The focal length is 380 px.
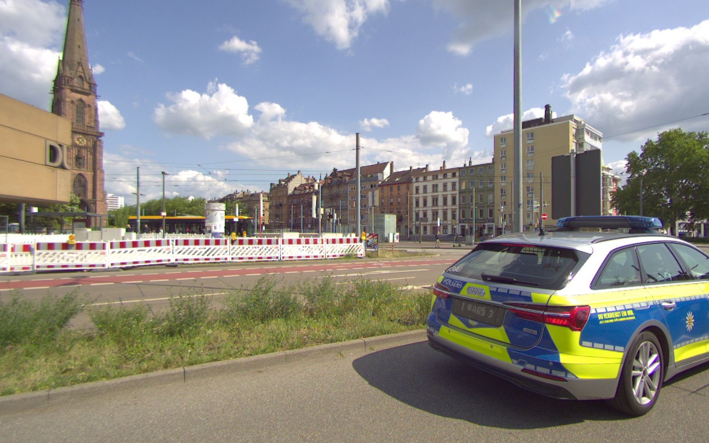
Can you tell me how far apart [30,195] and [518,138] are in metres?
23.9

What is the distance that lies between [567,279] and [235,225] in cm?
3839

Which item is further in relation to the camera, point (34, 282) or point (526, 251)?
point (34, 282)

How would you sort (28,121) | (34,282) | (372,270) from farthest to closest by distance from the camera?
(28,121) > (372,270) > (34,282)

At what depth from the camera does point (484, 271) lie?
3533 millimetres

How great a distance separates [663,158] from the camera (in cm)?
6753

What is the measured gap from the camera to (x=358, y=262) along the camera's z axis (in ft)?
52.2

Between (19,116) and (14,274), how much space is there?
1108cm

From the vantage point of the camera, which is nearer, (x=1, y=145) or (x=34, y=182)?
(x=1, y=145)

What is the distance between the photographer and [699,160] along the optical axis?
6179 centimetres

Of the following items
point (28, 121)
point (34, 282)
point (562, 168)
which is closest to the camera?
point (562, 168)

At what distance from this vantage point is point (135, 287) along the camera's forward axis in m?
9.55

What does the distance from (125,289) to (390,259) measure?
421 inches

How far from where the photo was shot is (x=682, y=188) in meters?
68.9

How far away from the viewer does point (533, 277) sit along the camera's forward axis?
3.37m

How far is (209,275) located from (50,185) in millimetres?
16043

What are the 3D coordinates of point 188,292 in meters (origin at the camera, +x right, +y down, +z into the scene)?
(-3.88, 1.62, 8.99)

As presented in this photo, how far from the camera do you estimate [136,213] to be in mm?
35323

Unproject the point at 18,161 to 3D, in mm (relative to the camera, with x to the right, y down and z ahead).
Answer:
(-16875, -2902, 19557)

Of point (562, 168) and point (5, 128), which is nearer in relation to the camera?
point (562, 168)

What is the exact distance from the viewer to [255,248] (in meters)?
23.2

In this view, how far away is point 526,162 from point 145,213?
71.0 metres

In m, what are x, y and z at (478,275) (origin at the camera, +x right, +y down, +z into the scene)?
(1.12, 0.47, 3.40)
